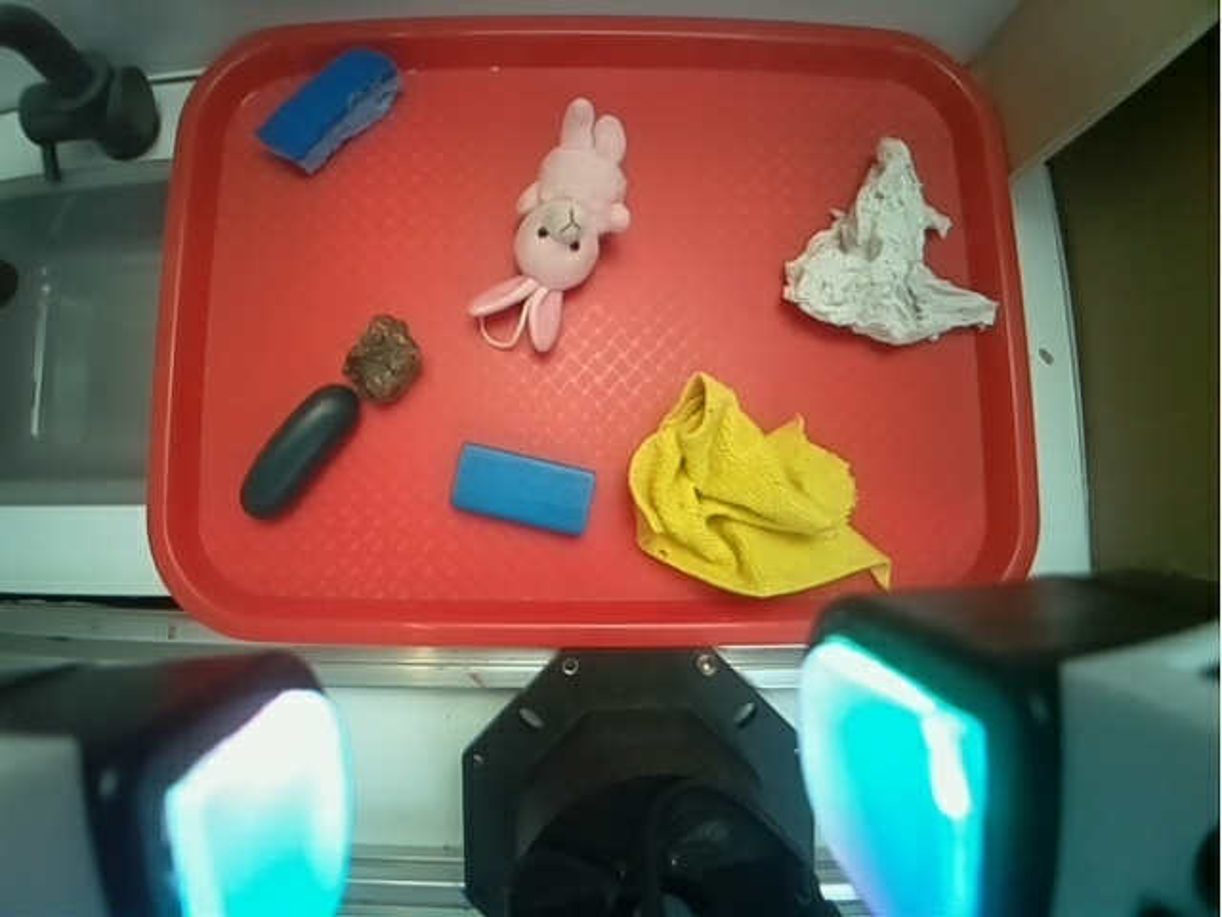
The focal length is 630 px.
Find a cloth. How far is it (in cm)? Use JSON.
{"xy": [743, 495], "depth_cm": 25.0}
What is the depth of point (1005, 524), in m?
0.274
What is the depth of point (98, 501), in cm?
29.1
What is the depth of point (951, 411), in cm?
28.3
